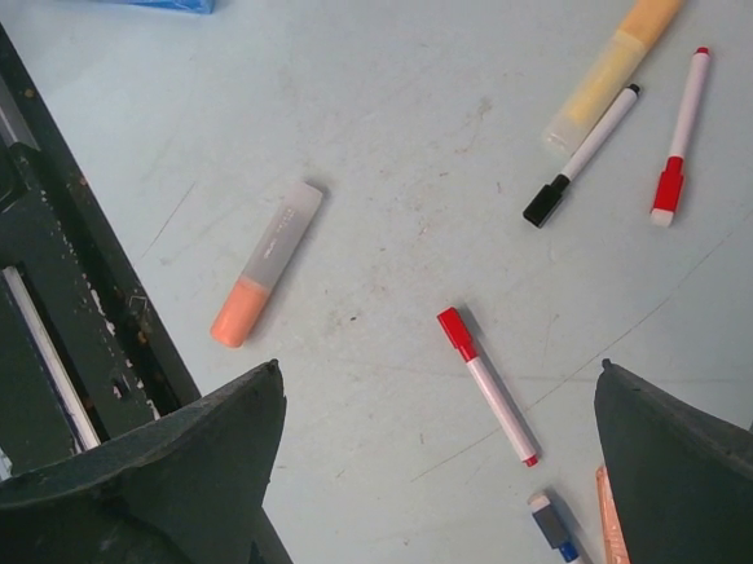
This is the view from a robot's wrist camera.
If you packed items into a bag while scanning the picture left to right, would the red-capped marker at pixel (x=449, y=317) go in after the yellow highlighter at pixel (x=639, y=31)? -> no
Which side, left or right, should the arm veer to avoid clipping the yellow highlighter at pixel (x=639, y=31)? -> left
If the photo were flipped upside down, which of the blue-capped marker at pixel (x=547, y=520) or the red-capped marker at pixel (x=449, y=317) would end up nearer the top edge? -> the blue-capped marker
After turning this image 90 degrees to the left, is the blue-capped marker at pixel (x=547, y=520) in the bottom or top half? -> top
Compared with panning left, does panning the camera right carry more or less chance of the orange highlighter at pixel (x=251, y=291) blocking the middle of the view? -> less
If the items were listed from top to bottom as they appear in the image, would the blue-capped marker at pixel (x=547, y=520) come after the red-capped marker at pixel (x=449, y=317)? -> yes
